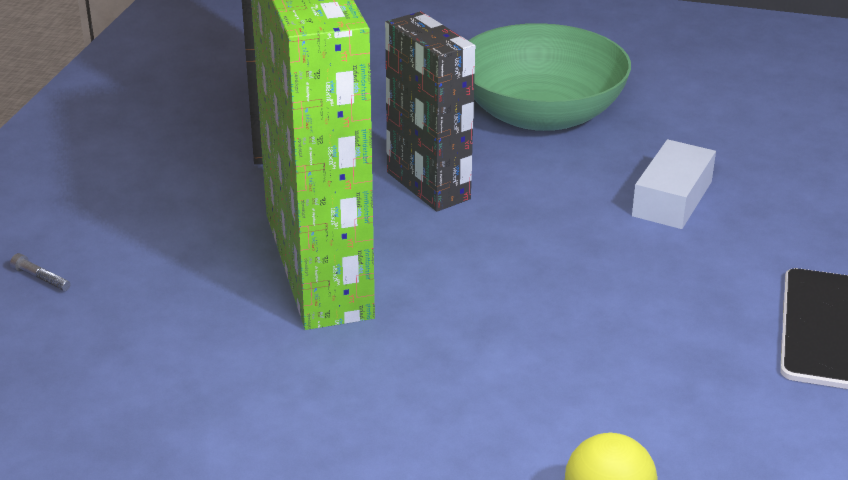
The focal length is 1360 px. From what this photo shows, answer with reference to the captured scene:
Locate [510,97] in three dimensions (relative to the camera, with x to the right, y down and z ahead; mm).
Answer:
(90, -147, 1412)

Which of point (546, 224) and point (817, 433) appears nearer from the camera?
point (817, 433)

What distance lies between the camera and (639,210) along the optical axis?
1.334m

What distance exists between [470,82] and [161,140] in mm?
370

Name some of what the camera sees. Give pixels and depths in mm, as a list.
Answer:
- bowl (547, 74): 1560 mm
- box (318, 152): 1093 mm

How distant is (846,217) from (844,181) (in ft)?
0.227

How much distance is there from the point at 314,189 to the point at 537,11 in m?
0.713

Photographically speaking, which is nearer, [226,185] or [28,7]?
[226,185]

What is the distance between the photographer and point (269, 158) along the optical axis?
1251 mm

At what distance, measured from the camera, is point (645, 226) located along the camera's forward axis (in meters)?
1.326

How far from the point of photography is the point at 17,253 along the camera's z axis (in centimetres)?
125.6

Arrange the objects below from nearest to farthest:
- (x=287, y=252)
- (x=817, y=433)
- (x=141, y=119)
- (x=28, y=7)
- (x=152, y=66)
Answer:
(x=817, y=433) < (x=287, y=252) < (x=141, y=119) < (x=152, y=66) < (x=28, y=7)

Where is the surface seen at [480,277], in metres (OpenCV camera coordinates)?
(0.052, 0.034, 1.254)

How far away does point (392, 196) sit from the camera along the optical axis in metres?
1.369

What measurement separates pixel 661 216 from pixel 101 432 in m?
0.573

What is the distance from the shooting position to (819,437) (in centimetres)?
107.7

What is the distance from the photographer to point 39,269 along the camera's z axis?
4.069ft

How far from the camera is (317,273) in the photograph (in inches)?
45.56
